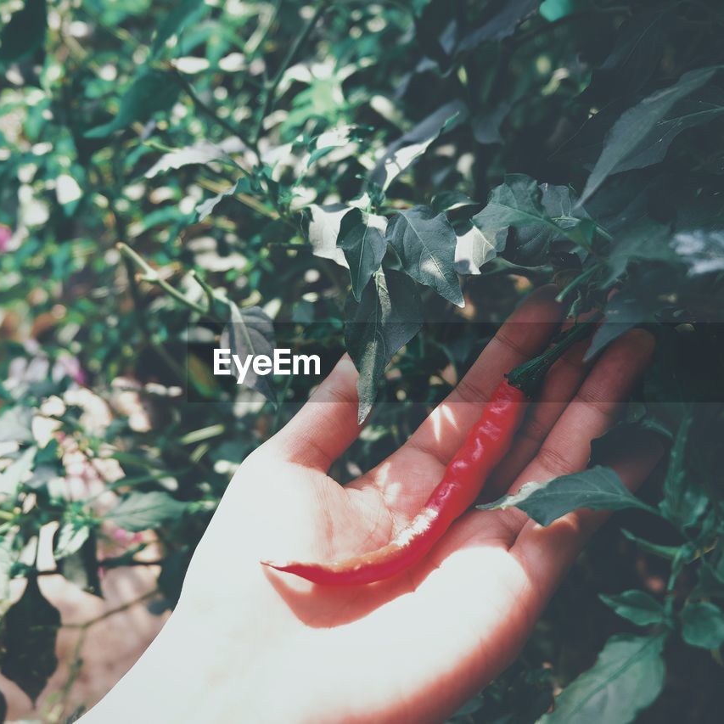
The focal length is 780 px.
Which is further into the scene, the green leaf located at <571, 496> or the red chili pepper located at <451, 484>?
the red chili pepper
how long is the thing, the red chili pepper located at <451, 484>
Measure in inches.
5.3 in
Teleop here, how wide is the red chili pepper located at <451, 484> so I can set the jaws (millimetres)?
14 mm
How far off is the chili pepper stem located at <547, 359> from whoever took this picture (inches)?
11.0 in
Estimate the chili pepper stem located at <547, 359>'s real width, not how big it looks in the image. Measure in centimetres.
0.6 cm
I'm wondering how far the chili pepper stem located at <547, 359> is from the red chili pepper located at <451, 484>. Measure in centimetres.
6.0 cm
